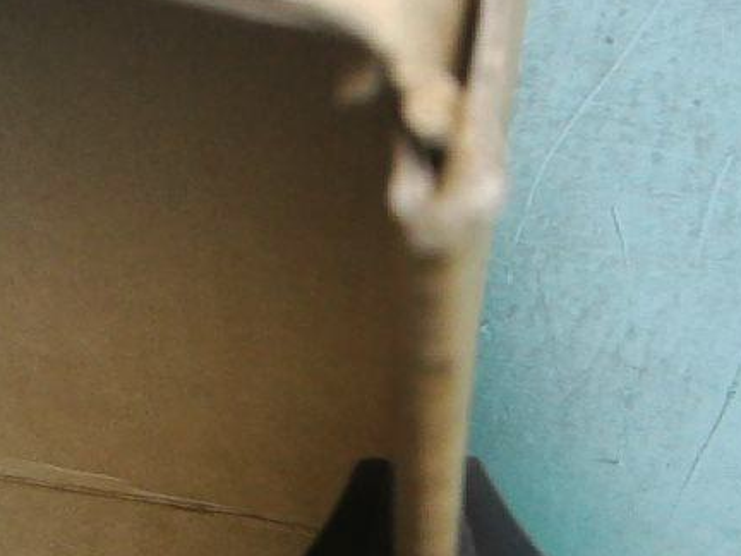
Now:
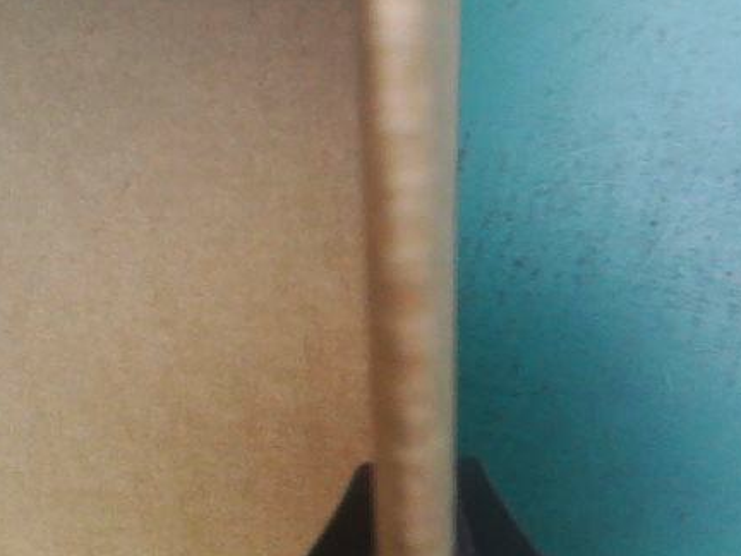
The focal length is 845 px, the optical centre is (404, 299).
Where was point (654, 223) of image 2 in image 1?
[601, 27]
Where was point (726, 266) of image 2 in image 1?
[688, 84]
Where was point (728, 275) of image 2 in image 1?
[690, 95]
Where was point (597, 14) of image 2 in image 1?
out of view
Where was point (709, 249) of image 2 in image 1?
[668, 62]
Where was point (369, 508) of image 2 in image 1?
on the gripper
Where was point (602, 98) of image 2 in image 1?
out of view
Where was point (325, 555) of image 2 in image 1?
on the gripper
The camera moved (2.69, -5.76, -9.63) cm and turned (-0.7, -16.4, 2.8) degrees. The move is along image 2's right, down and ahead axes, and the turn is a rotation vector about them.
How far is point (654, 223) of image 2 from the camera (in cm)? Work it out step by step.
Match in image 1: (601, 27)
Lens distortion: small
Without the rotation = (601, 27) rotated by (0.7, 16.4, -2.8) degrees = (868, -34)
Disparity in y = -34 - 223 = -257 px
Pixels from centre = -34 - 299 = -333 px
Depth = (focal length × move down - pixels from centre × move ahead) / disparity = (845 × (-5.76) - (-333) × (-9.63)) / (-257) = (-4867.2 - 3206.79) / (-257) = -8073.99 / (-257) = 31.4 cm
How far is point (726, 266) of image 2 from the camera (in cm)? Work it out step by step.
Match in image 1: (688, 84)
Lens distortion: small
Without the rotation = (688, 84) rotated by (0.7, 16.4, -2.8) degrees = (983, 16)
Disparity in x = 983 - 726 = 257 px
Pixels from centre = 983 - 404 = 579 px
Depth = (focal length × move right - pixels from centre × move ahead) / disparity = (845 × 2.69 - 579 × (-9.63)) / 257 = (2273.05 - (-5575.77)) / 257 = 7848.82 / 257 = 30.5 cm
